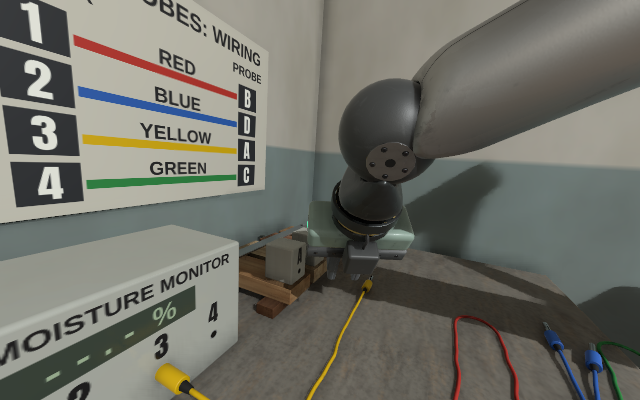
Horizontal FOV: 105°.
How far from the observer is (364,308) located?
39.1cm

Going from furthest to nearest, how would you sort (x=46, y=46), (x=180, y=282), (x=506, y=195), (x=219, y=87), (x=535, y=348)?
(x=506, y=195), (x=219, y=87), (x=535, y=348), (x=46, y=46), (x=180, y=282)

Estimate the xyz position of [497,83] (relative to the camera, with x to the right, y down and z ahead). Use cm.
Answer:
(9.0, -5.9, 12.6)

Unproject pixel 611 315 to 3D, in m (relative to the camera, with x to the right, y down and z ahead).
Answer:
(0.640, 0.254, 0.541)

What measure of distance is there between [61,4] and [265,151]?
1.171 feet

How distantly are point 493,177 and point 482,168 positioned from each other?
0.033 meters

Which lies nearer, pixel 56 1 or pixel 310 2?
pixel 56 1

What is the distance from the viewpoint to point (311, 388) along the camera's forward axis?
0.249 metres

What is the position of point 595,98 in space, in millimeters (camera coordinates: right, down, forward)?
(139, -51, 124)

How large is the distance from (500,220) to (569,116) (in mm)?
260

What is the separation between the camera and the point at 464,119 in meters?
0.137

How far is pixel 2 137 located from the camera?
8.88 inches

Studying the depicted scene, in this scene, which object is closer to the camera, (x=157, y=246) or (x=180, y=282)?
(x=180, y=282)

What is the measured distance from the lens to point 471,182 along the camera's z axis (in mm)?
625

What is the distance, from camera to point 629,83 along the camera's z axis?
117 mm

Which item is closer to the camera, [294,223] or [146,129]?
[146,129]

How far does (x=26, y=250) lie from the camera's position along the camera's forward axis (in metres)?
0.251

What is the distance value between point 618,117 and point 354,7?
66.2 centimetres

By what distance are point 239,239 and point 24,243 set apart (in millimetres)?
312

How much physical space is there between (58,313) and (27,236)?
176 millimetres

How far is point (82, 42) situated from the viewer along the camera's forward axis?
0.266m

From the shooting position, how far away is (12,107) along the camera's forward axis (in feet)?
0.750

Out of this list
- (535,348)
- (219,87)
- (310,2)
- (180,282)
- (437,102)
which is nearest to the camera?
(437,102)
